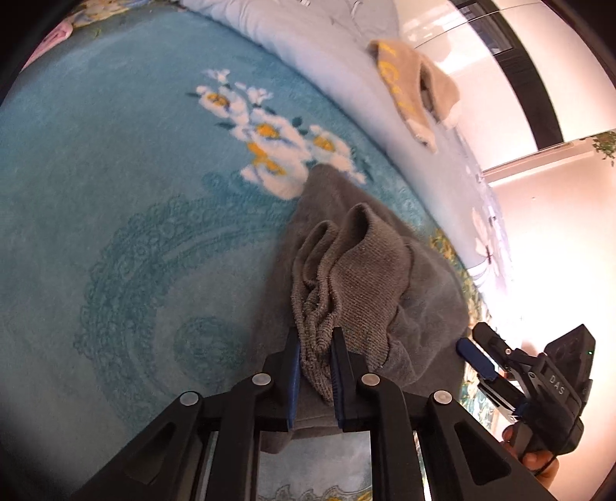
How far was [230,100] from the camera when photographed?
18.8 centimetres

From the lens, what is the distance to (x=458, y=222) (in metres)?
0.392

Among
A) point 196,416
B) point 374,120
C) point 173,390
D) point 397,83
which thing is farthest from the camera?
point 397,83

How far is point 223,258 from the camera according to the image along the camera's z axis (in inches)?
6.22

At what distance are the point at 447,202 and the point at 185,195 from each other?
41.1cm

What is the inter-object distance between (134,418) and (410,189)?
0.447 metres

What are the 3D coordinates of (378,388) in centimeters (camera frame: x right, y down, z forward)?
(2.3, 4.0, 7.0)

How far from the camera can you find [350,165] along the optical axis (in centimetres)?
27.1

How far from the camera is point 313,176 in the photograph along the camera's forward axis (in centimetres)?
19.0

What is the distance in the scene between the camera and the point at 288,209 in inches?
7.93

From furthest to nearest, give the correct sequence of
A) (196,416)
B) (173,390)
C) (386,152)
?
(386,152) → (173,390) → (196,416)

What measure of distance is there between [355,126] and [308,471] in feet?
1.393

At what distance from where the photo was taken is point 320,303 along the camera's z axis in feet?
0.415

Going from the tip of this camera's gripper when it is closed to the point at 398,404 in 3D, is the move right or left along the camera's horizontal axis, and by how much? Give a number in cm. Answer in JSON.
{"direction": "right", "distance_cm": 2.7}

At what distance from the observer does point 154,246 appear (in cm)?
13.0

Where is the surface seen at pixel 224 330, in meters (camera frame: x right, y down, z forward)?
(-0.058, 0.039, 0.147)

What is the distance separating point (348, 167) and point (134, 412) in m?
0.314

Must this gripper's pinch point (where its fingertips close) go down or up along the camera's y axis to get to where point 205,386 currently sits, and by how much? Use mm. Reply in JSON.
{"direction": "down", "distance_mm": 39}

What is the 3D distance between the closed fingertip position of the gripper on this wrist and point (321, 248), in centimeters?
5.0

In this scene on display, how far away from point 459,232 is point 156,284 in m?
0.485

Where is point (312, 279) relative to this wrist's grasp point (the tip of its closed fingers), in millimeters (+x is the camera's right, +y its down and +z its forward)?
(1, -29, 9)

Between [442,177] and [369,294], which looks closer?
[369,294]

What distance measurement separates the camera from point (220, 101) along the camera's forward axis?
7.09 inches

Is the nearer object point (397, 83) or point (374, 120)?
point (374, 120)

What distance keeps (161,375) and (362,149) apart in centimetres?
34.0

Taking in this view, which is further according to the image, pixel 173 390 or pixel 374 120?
pixel 374 120

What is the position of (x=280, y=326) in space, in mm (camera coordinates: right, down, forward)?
(-18, 33, 136)
